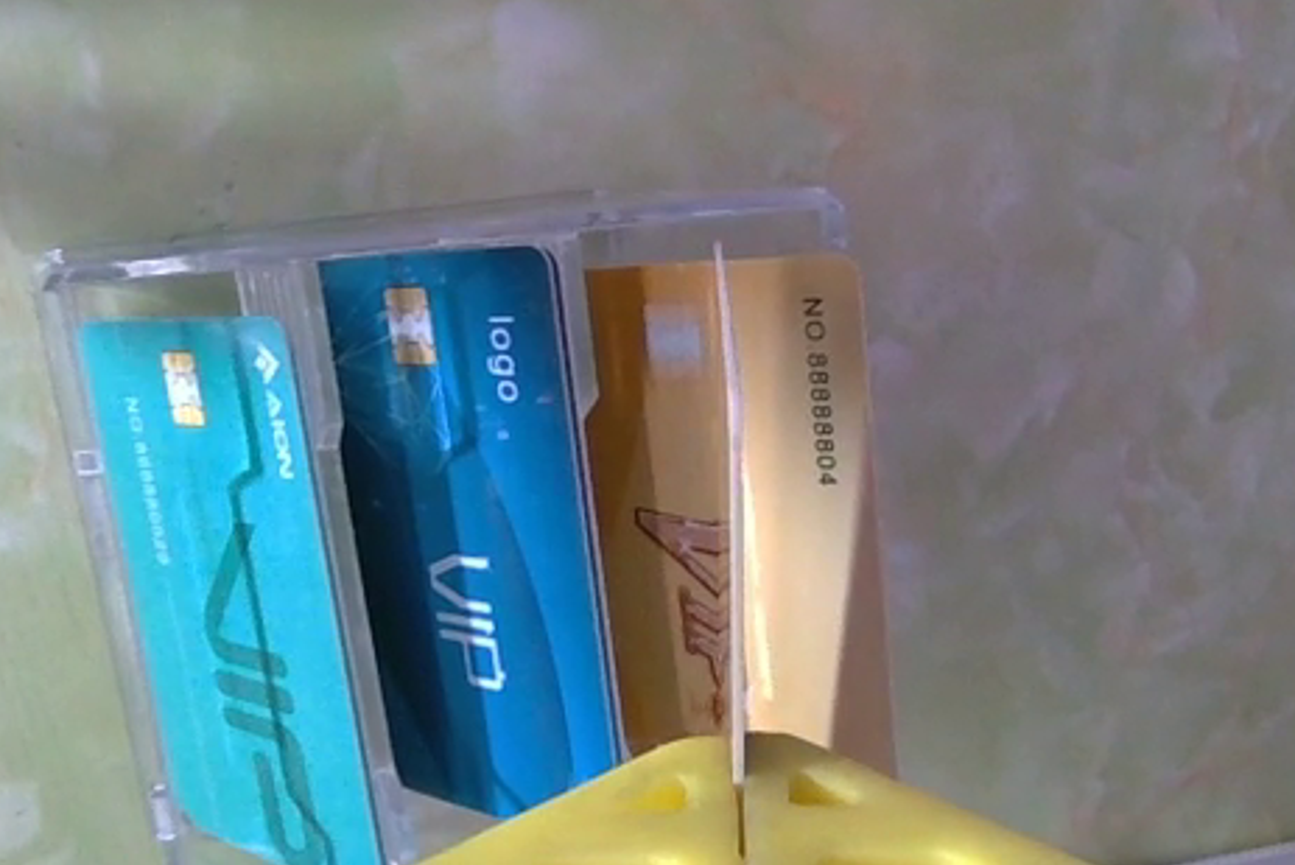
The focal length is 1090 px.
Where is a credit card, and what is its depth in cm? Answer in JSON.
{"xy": [191, 396], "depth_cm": 15.7}
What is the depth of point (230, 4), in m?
0.177
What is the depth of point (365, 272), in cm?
15.4
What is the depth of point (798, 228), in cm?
14.1
